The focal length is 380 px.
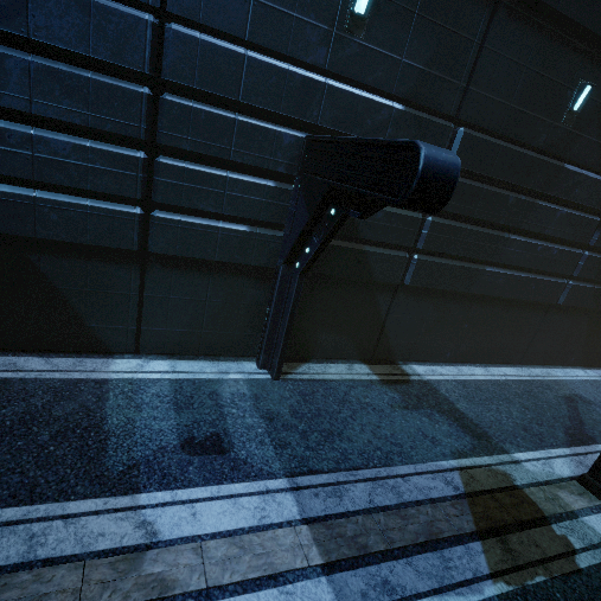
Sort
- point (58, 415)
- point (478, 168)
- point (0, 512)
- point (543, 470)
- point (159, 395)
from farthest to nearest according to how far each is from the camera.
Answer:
1. point (478, 168)
2. point (543, 470)
3. point (159, 395)
4. point (58, 415)
5. point (0, 512)

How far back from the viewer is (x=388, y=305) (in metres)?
9.88

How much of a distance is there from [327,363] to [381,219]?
3.74 meters

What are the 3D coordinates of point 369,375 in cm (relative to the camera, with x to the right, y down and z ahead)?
(175, 195, 965)

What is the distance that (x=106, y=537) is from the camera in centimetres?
420

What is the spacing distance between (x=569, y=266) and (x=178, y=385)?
11.4m

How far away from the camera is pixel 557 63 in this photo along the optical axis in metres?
8.94

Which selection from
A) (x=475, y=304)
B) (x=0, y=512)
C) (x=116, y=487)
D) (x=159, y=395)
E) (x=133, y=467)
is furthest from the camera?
(x=475, y=304)

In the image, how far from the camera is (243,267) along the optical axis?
807cm

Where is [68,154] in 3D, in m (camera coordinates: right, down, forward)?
(-3.69, -2.28, 6.09)

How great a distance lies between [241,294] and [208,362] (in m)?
1.70

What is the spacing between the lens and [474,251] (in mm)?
9938

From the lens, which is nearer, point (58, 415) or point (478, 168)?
point (58, 415)

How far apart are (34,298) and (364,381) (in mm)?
7192

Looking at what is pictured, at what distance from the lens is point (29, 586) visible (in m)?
3.53

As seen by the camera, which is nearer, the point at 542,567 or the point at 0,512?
the point at 0,512

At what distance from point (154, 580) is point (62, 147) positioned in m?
6.22

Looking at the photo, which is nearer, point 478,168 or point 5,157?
point 5,157

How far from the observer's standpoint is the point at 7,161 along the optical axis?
5.85 m

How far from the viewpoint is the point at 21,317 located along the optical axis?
6881 millimetres

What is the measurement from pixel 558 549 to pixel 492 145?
796cm

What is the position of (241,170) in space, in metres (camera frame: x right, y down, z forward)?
(-1.13, -2.43, 7.34)

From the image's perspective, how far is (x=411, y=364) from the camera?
10913 millimetres
